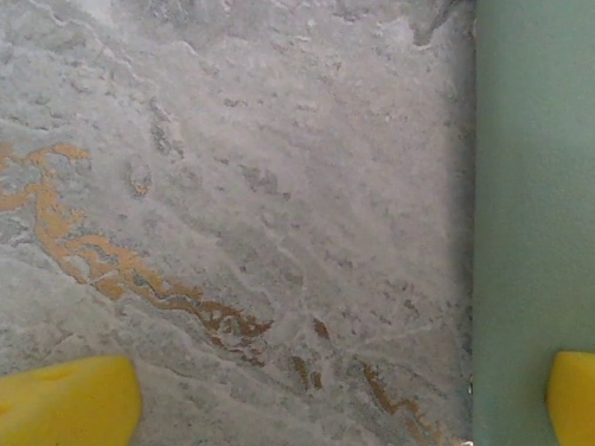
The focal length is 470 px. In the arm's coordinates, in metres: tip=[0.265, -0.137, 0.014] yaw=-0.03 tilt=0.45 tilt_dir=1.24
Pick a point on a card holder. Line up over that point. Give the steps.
Card holder: pixel (587, 178)
Where the gripper would land: (335, 369)
Offset right in the picture ≈ 0.044 m
Offset up in the picture ≈ 0.039 m
Picture right, in the arm's axes = (cos(yaw), sin(yaw)) = (cos(-0.03), sin(-0.03)) = (1.000, -0.030)
Picture up, in the arm's axes = (-sin(yaw), cos(yaw)) = (0.030, 1.000)
Move = offset right · picture right + offset up · picture up = 0.044 · (1.000, -0.030) + 0.039 · (0.030, 1.000) = (0.045, 0.038) m
Target = tip + move = (0.265, -0.137) + (0.045, 0.038) = (0.310, -0.099) m
Distance to move = √(0.045² + 0.038²) = 0.059 m
Lined up before the move (within 0.02 m)? 0.059 ≥ 0.02, so no
